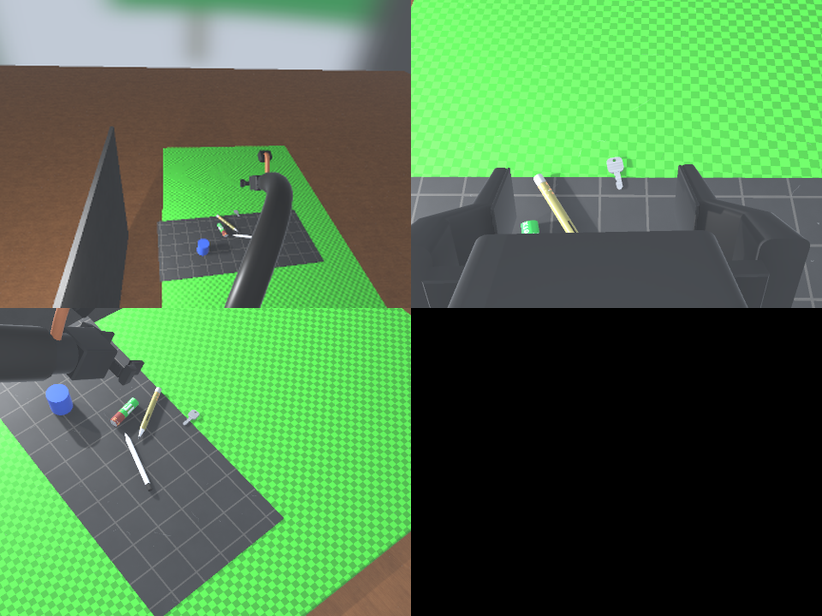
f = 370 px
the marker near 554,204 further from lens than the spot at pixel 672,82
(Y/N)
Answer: N
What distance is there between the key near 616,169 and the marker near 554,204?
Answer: 3.2 inches
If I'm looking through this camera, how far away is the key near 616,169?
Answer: 17.1 inches
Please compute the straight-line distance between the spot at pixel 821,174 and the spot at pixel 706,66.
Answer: 7.5 inches
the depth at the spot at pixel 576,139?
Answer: 17.9 inches
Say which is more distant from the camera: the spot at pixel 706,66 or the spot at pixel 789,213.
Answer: The spot at pixel 706,66
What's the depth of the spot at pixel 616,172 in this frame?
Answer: 17.0 inches
